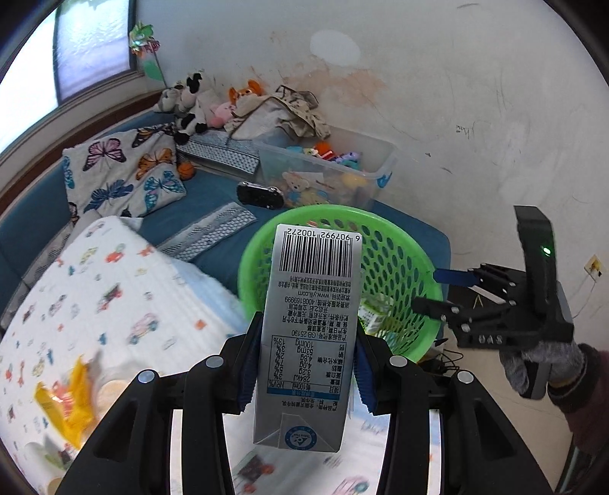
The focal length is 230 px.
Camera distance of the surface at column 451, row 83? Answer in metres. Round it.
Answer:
0.47 m
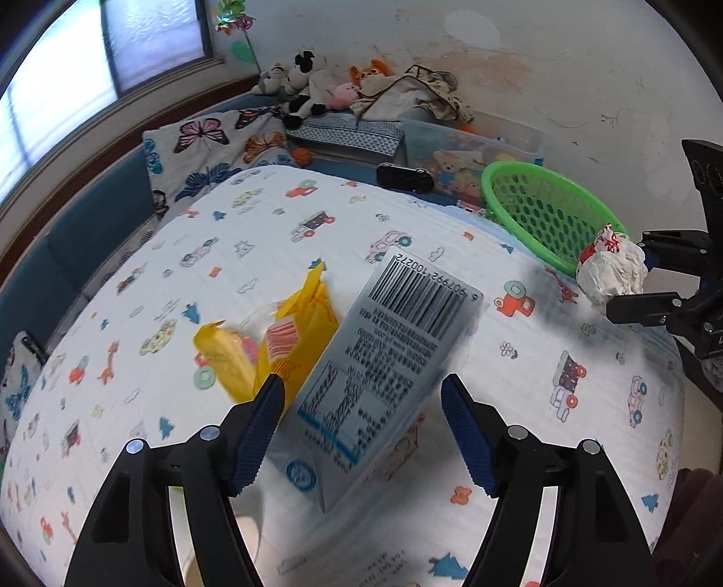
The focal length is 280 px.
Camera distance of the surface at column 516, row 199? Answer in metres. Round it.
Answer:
0.40 m
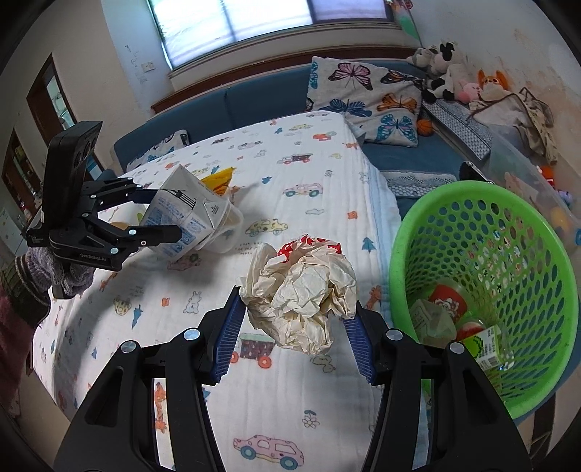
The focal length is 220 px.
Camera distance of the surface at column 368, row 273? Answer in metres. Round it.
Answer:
0.19 m
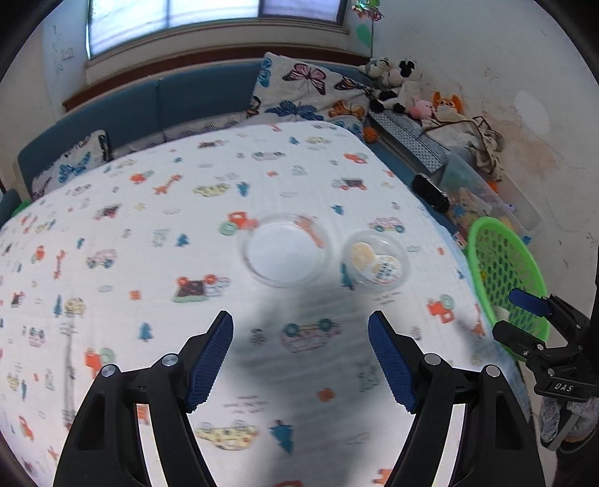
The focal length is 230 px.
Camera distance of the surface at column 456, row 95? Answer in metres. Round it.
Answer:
0.72 m
